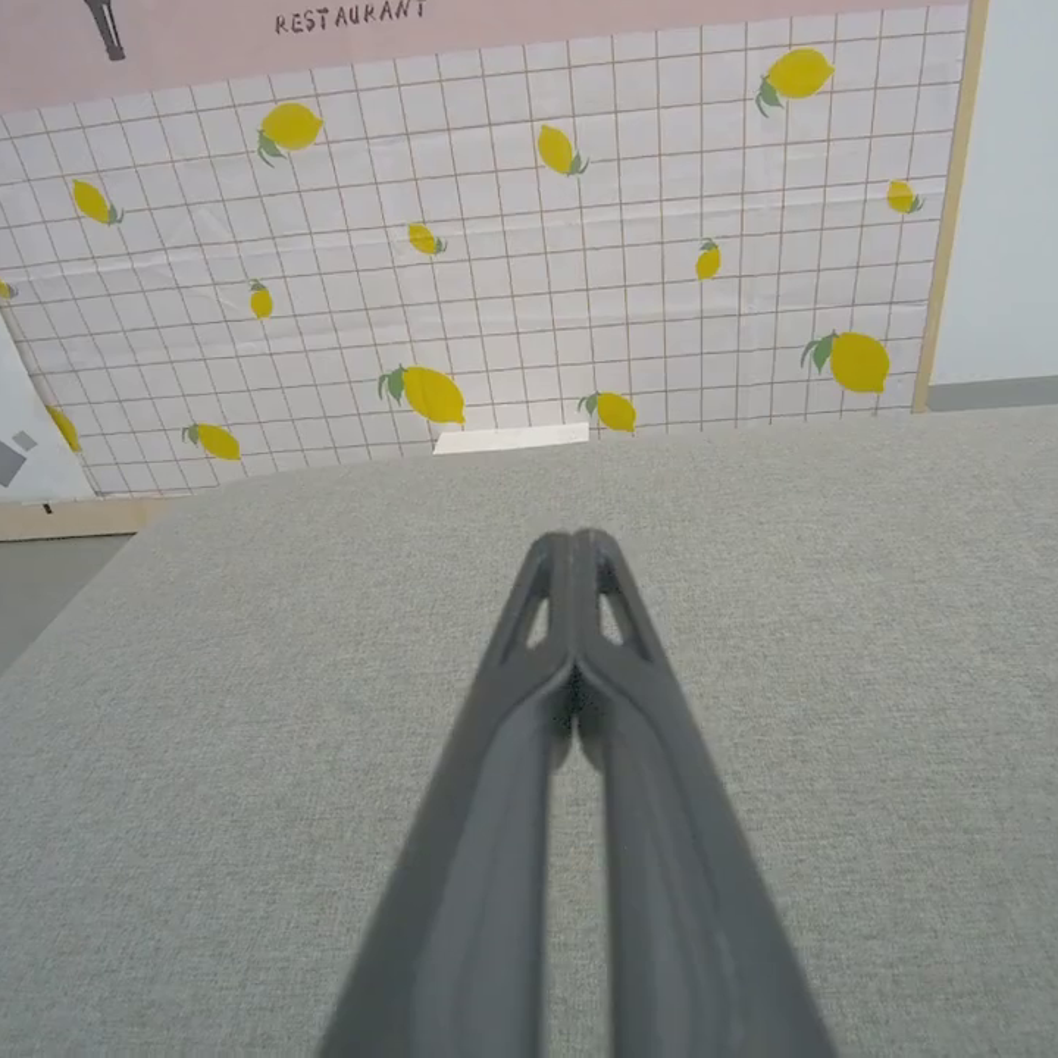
Estimate depth: the white grid at (557, 310). [cm]
Answer: roughly 95.6cm
will need to grip the white grid at (557, 310), how wide is it
[cm]
Answer: roughly 46.3cm
Before I go further, how long is the white grid at (557, 310)? [cm]
Answer: roughly 124.4cm
